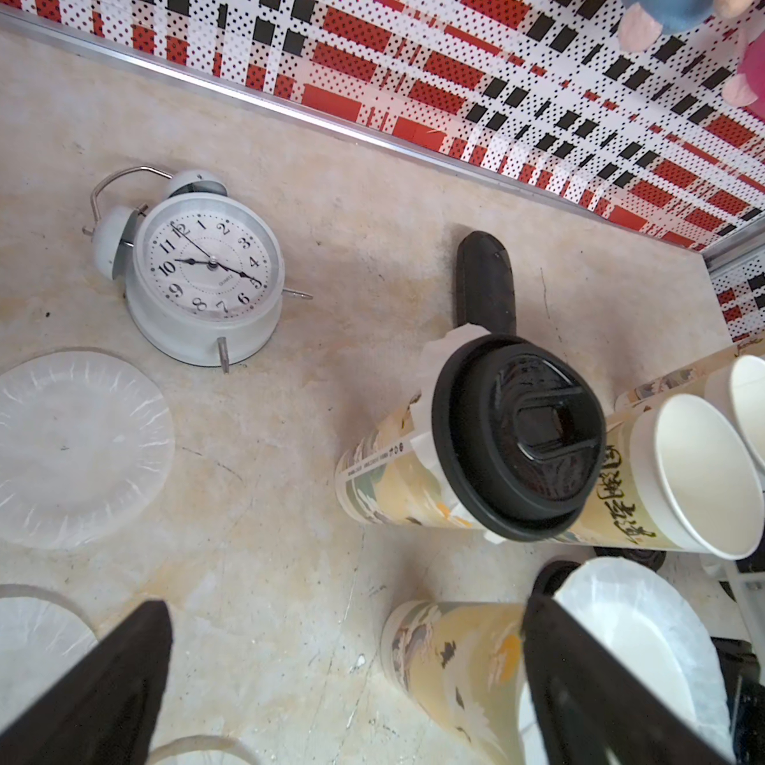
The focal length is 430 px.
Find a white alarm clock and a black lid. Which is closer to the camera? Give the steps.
White alarm clock: pixel (196, 259), depth: about 30.9 cm
Black lid: pixel (519, 426), depth: about 18.6 cm
Comparison: 18.6 < 30.9
Closer: black lid
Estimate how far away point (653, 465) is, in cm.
23.6
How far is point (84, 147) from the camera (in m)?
0.350
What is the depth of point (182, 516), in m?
0.291
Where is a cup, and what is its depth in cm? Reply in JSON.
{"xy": [664, 498], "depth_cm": 23.1}
